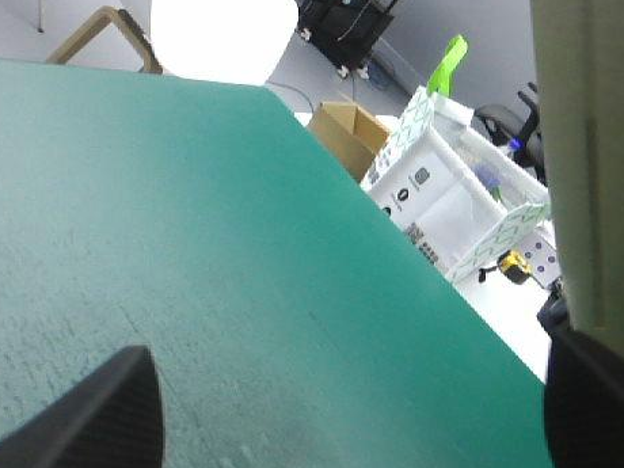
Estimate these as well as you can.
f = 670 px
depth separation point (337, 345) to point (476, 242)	46.4 centimetres.
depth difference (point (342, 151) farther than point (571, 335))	146.6 centimetres.
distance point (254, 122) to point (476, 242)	43.5 centimetres.
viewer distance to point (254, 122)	89.8 centimetres.
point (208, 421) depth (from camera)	47.4 centimetres.
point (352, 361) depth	63.1 centimetres.
